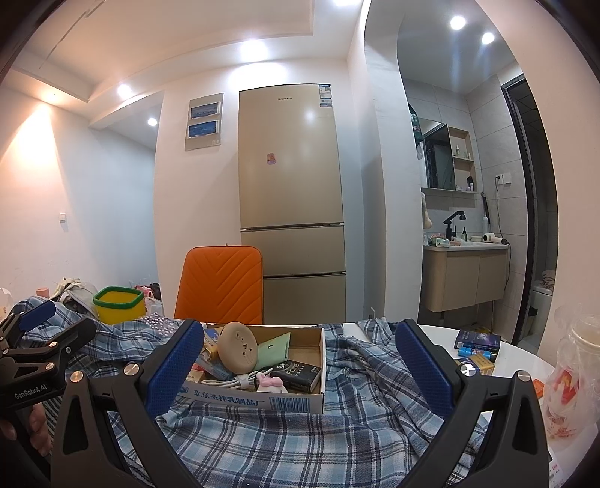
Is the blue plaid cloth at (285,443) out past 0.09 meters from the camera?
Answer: yes
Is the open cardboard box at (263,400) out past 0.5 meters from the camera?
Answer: no
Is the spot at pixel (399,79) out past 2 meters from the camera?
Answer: no
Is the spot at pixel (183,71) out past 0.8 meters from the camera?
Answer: yes
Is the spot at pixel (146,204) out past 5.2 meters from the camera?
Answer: no
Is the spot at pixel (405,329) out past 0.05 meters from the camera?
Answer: yes
